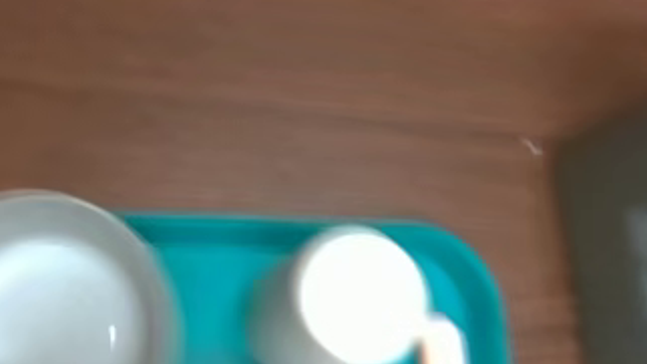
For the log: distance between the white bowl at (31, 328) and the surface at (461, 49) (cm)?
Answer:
I'd say 31.2 centimetres.
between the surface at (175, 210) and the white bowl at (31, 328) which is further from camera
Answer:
The surface at (175, 210) lies farther out.
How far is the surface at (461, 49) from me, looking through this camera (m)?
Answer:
Estimated at 0.442 metres.
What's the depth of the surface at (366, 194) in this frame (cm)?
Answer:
About 38.8 centimetres.
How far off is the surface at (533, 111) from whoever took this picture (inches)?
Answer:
17.3 inches, roughly.
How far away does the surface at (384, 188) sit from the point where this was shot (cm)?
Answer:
I'd estimate 39.2 centimetres.
